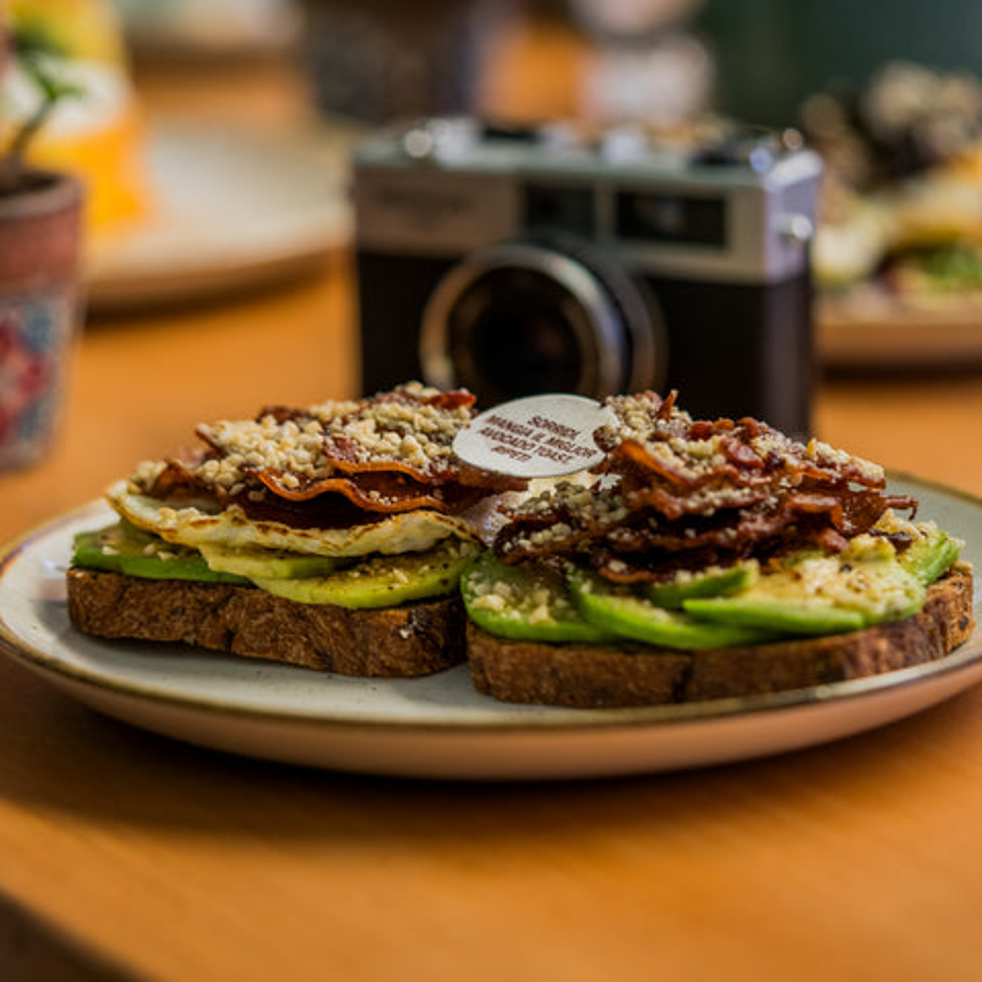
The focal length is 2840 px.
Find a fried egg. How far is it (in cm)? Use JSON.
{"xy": [283, 534], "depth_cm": 63.6}
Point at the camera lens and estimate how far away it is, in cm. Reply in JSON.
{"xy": [541, 324], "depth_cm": 82.7}
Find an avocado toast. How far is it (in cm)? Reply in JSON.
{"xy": [708, 569], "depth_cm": 60.2}
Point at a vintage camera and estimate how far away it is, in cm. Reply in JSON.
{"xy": [588, 264], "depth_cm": 81.8}
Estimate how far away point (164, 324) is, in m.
1.048
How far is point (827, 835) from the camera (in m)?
0.588
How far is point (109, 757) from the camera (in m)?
0.628
